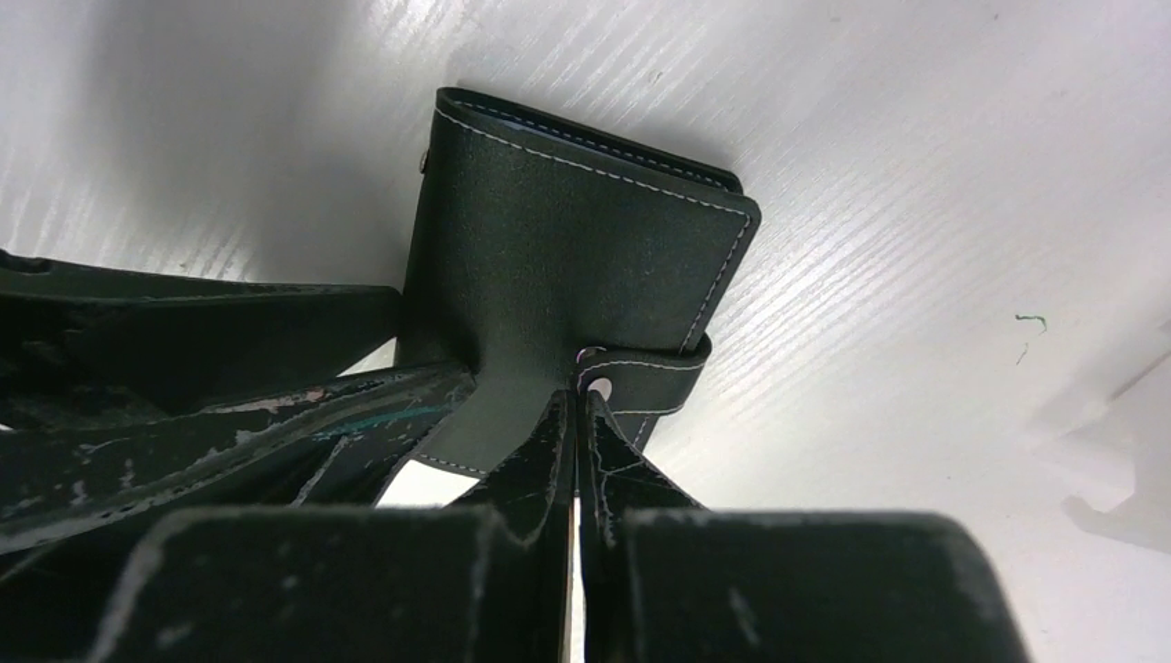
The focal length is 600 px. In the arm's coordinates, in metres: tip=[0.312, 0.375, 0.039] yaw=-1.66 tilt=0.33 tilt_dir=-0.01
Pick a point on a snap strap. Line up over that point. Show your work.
Snap strap: at (652, 381)
Where the gripper would land: (577, 375)
Error right in the image ≈ 0.020 m
Error up in the image ≈ 0.000 m
Image right, in the arm's axes = (cos(yaw), sin(yaw)) = (cos(-1.66), sin(-1.66)) = (-0.089, -0.996)
Image up, in the arm's axes = (-sin(yaw), cos(yaw)) = (0.996, -0.089)
Move = error right · image right + error up · image up = 0.020 · (-0.089, -0.996) + 0.000 · (0.996, -0.089) = (-0.002, -0.020) m
Target = tip + move = (0.312, 0.375) + (-0.002, -0.020) = (0.310, 0.355) m
Length of the move = √((-0.002)² + (-0.020)²) = 0.02010 m
Lined up before moving (within 0.02 m)? 0.02010 ≥ 0.02, so no
